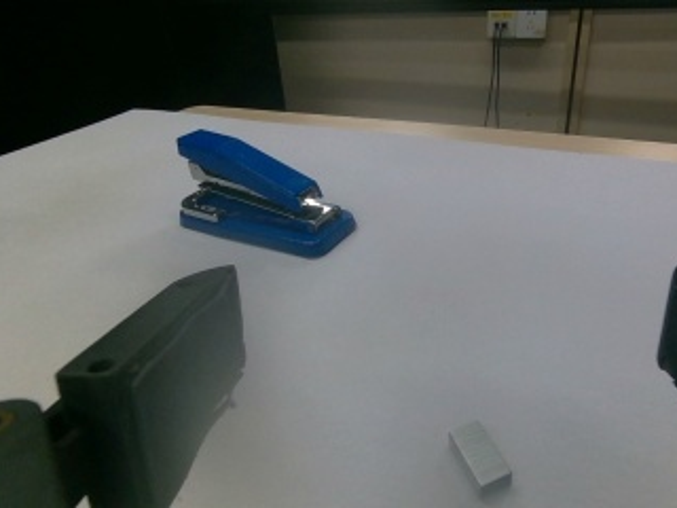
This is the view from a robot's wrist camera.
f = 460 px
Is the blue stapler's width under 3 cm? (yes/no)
No
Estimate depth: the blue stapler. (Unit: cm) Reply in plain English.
Close to 31.2 cm.
